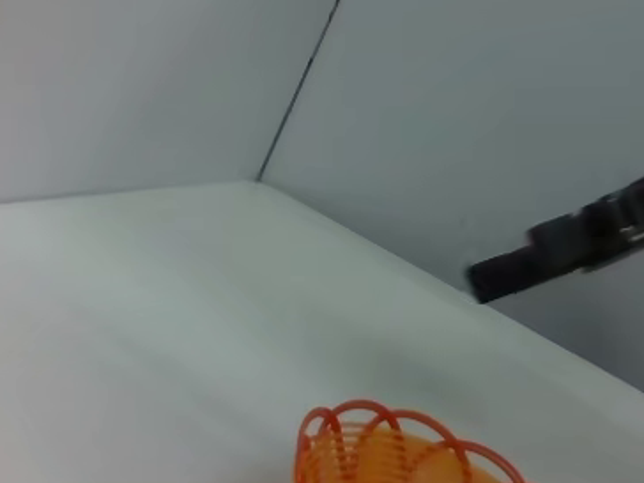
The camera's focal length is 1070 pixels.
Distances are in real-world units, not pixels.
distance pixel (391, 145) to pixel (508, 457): 34.6 cm
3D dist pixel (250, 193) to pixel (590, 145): 26.3 cm
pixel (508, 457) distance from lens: 58.5 cm
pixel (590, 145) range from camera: 81.3 cm
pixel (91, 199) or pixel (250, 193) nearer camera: Pixel (91, 199)
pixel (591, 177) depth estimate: 81.8 cm
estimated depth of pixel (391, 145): 86.8 cm
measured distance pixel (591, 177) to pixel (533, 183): 4.3 cm
